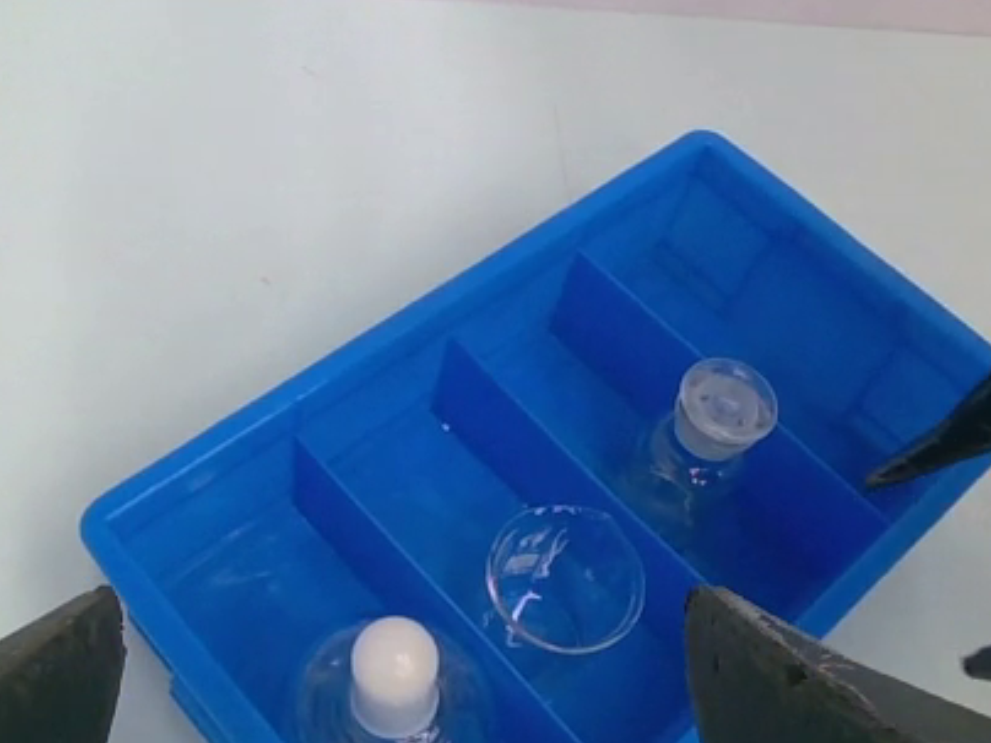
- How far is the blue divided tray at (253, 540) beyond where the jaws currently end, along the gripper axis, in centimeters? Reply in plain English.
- 16.6 centimeters ahead.
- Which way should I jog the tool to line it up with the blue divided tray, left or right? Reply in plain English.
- My answer: left.
